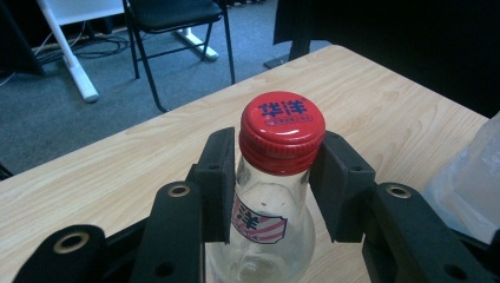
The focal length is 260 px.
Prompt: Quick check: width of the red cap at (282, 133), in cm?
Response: 2.7 centimetres

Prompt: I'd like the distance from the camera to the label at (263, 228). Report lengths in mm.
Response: 97 millimetres

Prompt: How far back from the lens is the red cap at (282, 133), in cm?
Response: 8.0 centimetres

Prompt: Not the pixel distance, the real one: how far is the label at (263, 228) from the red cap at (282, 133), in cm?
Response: 3.9 centimetres

